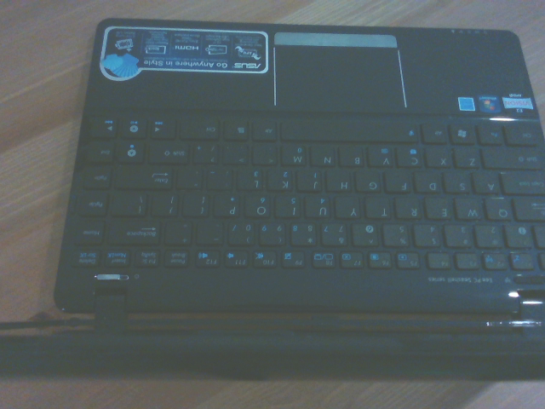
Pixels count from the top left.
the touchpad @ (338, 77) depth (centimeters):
33.0
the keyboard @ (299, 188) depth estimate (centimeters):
30.2
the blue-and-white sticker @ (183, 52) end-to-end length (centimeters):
10.5
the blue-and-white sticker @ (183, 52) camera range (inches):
13.0
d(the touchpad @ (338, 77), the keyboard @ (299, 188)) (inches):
3.2
